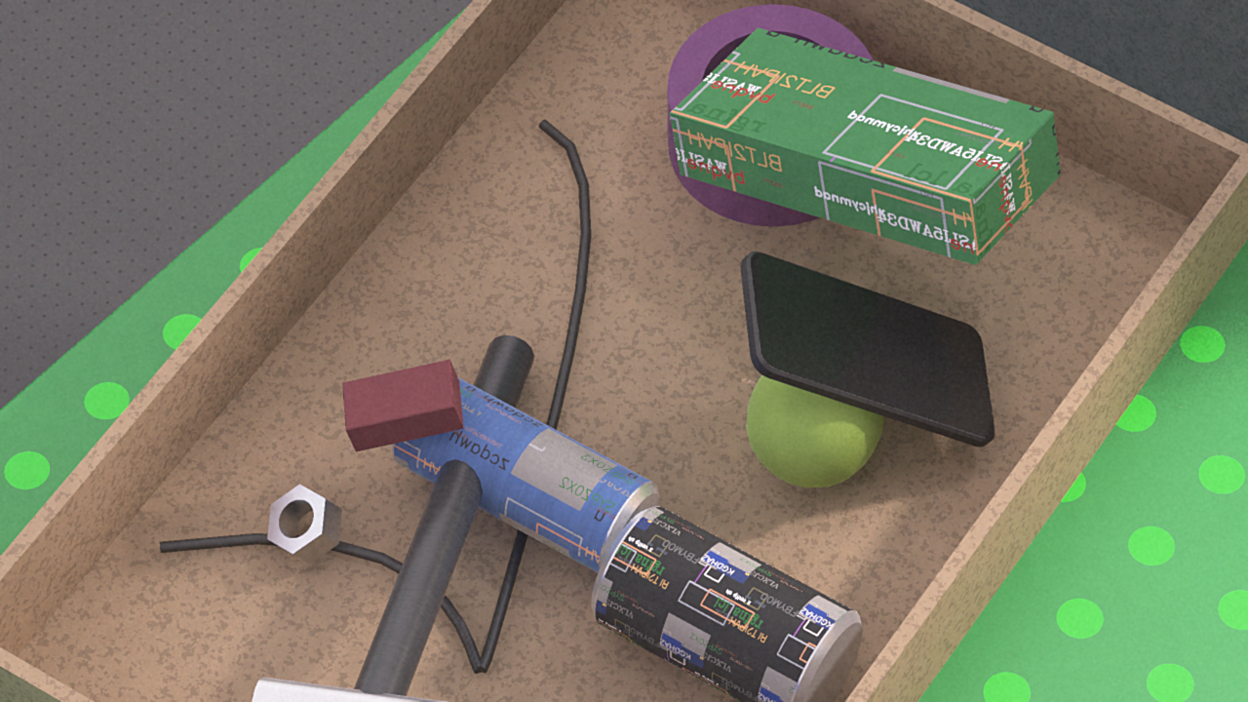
From where the picture was taken, the nut at pixel (291,517) is about 2.52 metres away.
The picture puts the box at pixel (867,144) at a depth of 2.52 metres.
The z-distance from the camera to the phone at pixel (866,349) is 2.51 metres.
From the lens, the spot at pixel (661,122) is about 2.68 metres away.
The range from the camera to the spot at pixel (928,72) is 2.68 metres.
The depth of the spot at pixel (817,112) is 2.55 metres.
From the viewpoint of this photo, the spot at pixel (1186,237) is 2.54 metres away.
The distance between the lens and the spot at pixel (711,221) is 2.64 metres.
